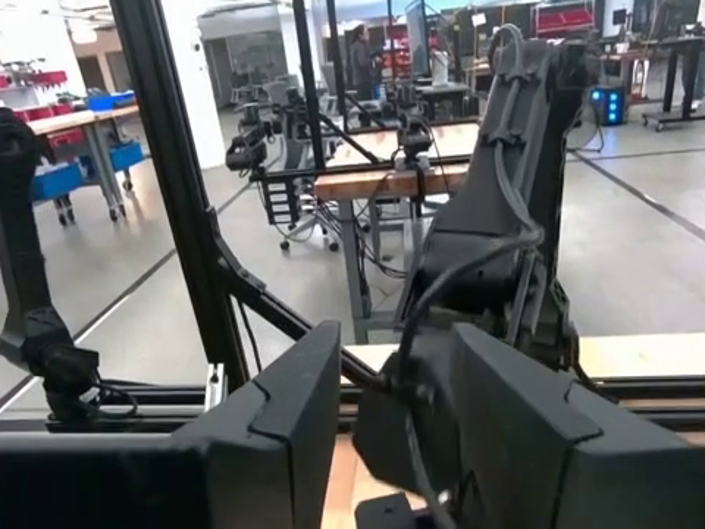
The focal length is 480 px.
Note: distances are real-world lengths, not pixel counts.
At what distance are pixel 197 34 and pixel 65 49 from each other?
140.2 cm

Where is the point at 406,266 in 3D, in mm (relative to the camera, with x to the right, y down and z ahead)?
(299, 12, 2667)

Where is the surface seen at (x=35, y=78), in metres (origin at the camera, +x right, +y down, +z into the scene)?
(-3.181, -1.867, 4.772)

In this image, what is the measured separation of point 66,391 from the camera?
0.634m

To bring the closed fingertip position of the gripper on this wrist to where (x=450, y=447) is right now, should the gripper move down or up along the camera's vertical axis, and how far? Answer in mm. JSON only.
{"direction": "down", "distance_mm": 70}

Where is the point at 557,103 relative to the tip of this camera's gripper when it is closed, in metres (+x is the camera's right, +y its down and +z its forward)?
(0.146, -0.141, 0.255)

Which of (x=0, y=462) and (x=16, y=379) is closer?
(x=0, y=462)

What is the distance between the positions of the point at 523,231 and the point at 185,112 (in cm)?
34.7

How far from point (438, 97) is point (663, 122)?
3893mm

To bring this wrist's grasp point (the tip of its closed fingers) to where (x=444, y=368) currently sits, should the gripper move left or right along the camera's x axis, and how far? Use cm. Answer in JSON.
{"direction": "right", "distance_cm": 3.4}

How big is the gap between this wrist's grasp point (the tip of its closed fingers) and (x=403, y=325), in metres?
0.189

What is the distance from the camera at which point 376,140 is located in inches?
86.98

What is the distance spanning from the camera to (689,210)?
321.0 centimetres

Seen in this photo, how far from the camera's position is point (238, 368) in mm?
572

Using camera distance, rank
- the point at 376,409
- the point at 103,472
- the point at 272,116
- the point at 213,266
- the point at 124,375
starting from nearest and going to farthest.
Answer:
the point at 103,472
the point at 376,409
the point at 213,266
the point at 272,116
the point at 124,375

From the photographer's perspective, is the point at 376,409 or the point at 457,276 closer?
the point at 376,409

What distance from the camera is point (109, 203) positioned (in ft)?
15.065

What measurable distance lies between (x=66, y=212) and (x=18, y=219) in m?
4.661

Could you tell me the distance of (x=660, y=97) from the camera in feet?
17.903

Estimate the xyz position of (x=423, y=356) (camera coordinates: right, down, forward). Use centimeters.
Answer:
(3.6, 4.6, 24.0)

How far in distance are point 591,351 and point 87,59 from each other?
19.179 ft

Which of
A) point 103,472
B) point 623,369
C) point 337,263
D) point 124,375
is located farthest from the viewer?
point 337,263

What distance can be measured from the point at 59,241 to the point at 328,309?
10.036 feet

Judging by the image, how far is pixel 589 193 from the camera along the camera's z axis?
3796 mm

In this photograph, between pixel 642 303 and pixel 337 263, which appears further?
pixel 337 263

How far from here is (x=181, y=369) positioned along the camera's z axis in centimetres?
226.6

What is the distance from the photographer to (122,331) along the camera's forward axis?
104.98 inches
